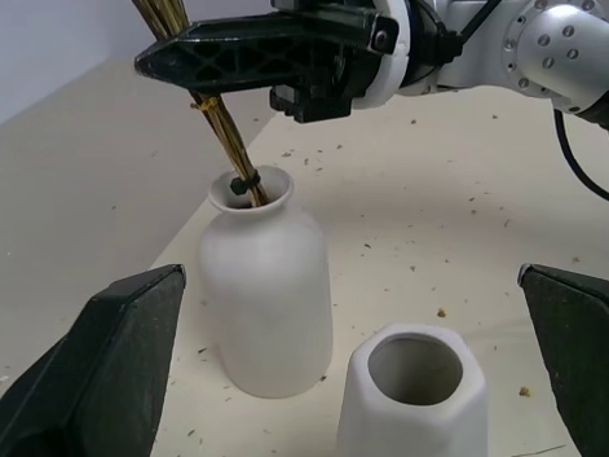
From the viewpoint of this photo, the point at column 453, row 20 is 26.9 cm away.
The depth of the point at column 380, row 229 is 45.0 cm.
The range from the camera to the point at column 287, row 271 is 27.2 cm.
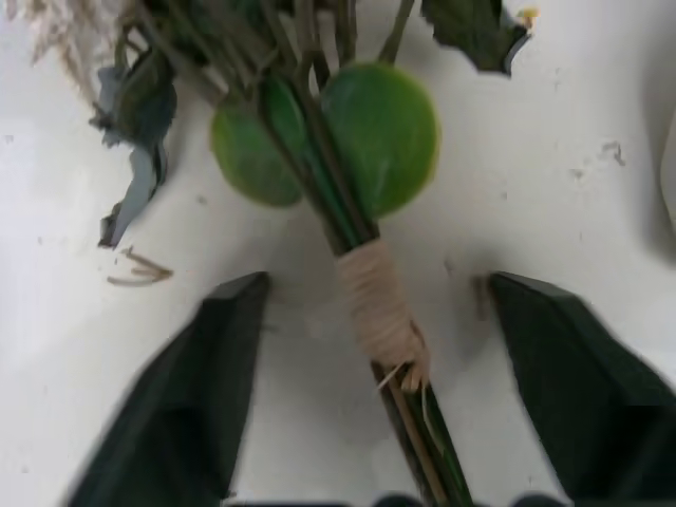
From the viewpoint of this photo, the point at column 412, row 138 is 9.0 cm away.
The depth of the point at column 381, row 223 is 11.3 cm.
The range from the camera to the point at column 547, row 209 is 11.4 cm.
